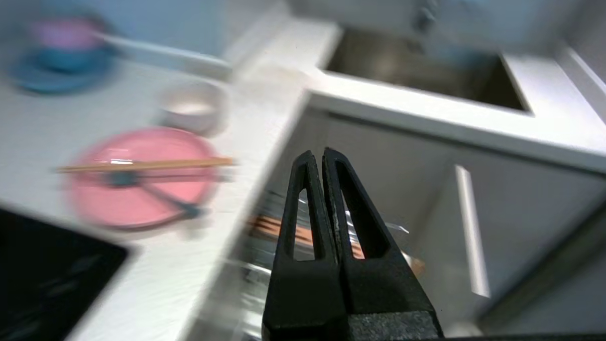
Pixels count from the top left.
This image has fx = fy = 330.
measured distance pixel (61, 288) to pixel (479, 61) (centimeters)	121.7
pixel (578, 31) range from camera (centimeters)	95.0
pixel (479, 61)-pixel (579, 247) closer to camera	pixel (579, 247)
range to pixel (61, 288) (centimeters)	35.6
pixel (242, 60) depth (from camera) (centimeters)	76.6
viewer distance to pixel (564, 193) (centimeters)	74.1
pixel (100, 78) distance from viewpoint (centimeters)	67.6
